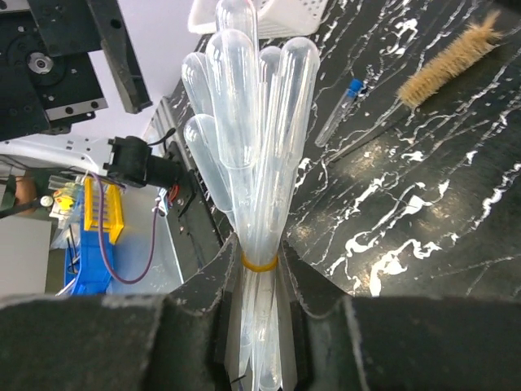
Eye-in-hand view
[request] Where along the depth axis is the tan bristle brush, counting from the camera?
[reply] Approx. 27.9 centimetres
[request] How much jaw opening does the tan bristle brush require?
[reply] Approx. 2.7 centimetres
